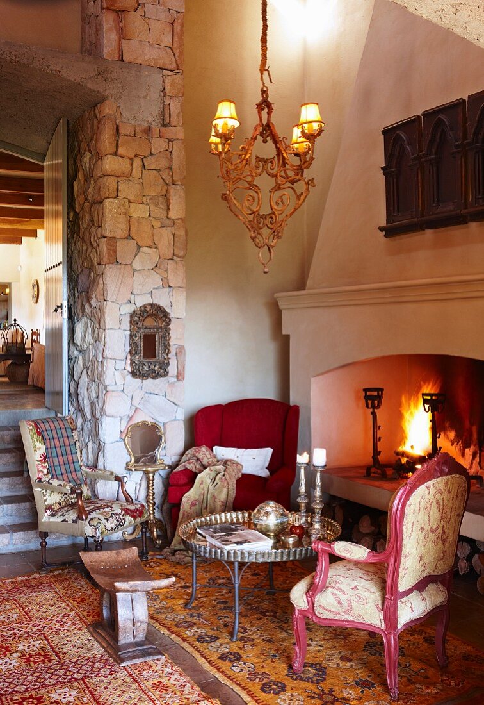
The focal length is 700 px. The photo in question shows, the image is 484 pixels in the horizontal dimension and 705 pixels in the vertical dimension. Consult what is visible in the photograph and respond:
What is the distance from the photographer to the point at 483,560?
14.5 feet

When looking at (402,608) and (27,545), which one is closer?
(402,608)

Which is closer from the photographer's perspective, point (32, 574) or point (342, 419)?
point (32, 574)

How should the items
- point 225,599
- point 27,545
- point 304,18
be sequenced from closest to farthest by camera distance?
1. point 225,599
2. point 27,545
3. point 304,18

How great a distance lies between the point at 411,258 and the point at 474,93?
110 cm

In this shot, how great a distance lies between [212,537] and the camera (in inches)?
146

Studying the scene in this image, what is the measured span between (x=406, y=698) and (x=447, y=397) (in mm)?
2856

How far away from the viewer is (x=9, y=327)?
12492mm

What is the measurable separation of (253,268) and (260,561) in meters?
3.41

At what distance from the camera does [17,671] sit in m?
3.24

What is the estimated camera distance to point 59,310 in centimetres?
595

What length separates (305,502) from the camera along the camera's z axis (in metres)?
4.11

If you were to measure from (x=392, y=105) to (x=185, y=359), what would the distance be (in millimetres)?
2552

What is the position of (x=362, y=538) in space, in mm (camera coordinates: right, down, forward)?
(917, 1416, 5316)

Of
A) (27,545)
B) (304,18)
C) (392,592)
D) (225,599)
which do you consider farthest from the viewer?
(304,18)

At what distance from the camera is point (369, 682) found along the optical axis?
311 cm

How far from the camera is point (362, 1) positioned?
5.75 metres

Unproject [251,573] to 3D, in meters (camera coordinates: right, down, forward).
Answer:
(0.07, 1.46, 4.60)

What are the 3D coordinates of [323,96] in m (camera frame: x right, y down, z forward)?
(0.73, -2.30, 6.25)

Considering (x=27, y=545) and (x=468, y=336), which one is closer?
(x=468, y=336)

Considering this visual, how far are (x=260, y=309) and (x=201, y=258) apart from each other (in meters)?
0.75

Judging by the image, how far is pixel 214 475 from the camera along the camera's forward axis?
519 centimetres

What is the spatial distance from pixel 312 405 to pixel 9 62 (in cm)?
343
